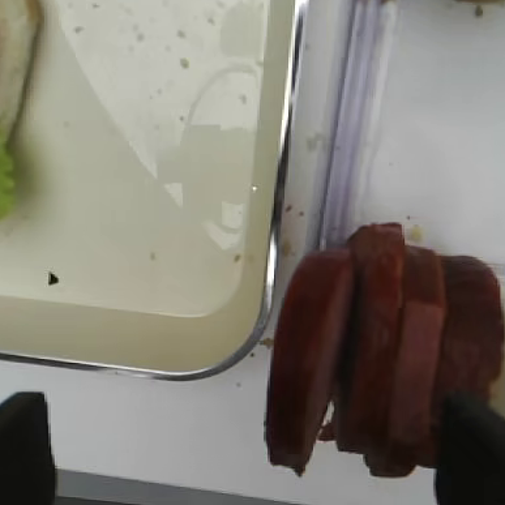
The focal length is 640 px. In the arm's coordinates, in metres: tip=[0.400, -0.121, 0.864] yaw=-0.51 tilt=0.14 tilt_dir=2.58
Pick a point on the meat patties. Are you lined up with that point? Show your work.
Meat patties: at (388, 352)
Going straight down, the gripper lands at: (256, 393)
Error right in the image ≈ 0.029 m
Error up in the image ≈ 0.002 m
Image right, in the arm's axes = (cos(yaw), sin(yaw)) = (cos(-0.51), sin(-0.51)) = (0.873, -0.488)
Image up, in the arm's axes = (-sin(yaw), cos(yaw)) = (0.488, 0.873)
Move = error right * image right + error up * image up = 0.029 * (0.873, -0.488) + 0.002 * (0.488, 0.873) = (0.026, -0.012) m
New position = tip + move = (0.400, -0.121) + (0.026, -0.012) = (0.426, -0.133) m
Length of the move = sqrt(0.026^2 + (-0.012)^2) = 0.029 m
Lined up (within 0.02 m)? 0.029 >= 0.02, so no
